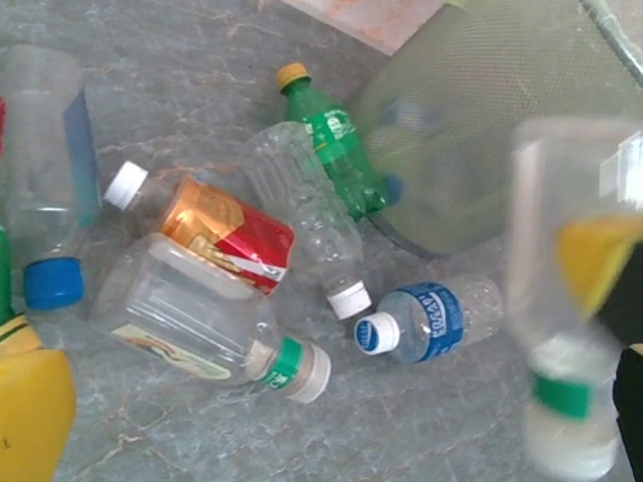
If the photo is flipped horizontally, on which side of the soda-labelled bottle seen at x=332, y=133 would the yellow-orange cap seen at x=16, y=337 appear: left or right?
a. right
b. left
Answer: a.
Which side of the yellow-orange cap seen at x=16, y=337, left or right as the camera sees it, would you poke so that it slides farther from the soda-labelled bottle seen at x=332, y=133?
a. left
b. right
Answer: b.
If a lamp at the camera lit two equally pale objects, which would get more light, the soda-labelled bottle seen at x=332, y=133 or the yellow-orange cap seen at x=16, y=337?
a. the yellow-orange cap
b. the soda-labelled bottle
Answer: a.
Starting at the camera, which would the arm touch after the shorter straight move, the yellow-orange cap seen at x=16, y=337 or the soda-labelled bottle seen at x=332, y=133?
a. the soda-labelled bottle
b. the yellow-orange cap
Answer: b.
